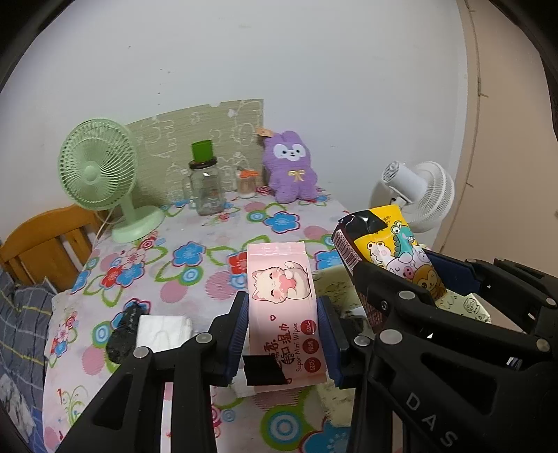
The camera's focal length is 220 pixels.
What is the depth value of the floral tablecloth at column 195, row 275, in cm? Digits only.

35.6

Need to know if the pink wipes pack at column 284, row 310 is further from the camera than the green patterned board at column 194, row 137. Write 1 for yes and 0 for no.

0

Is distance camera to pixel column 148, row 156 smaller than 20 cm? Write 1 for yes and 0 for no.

0

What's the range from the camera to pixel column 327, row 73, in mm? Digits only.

502

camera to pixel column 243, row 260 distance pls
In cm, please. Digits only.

38.6

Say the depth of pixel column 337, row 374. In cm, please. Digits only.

6.4

